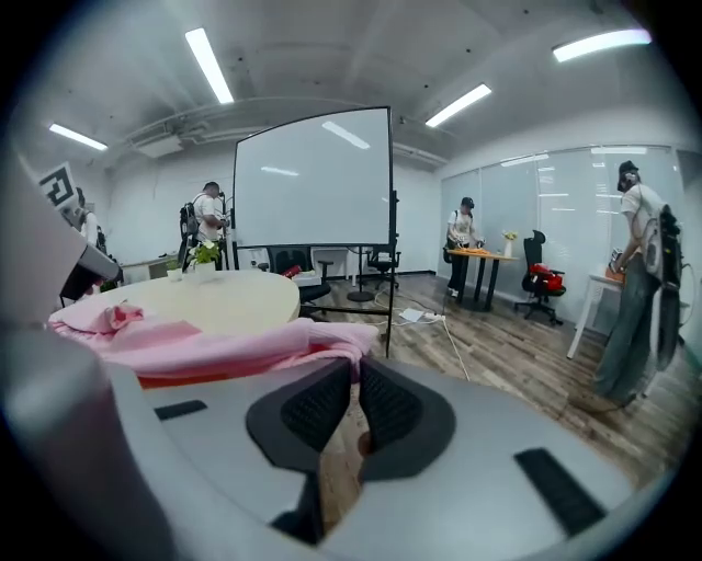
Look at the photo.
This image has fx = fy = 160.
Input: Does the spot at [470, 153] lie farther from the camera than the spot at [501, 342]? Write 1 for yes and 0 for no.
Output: 1
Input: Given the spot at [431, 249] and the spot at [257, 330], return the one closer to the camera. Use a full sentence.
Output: Depth-wise, of the spot at [431, 249] and the spot at [257, 330], the nearer is the spot at [257, 330].
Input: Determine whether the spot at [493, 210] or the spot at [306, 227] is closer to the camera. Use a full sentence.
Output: Of the spot at [306, 227] and the spot at [493, 210], the one nearer the lens is the spot at [306, 227].
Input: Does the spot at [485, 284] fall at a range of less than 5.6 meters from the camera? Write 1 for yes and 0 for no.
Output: 1
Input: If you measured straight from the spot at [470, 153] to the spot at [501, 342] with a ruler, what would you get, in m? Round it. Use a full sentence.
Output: In the real scene, the spot at [470, 153] and the spot at [501, 342] are separated by 3.5 meters, point to point.
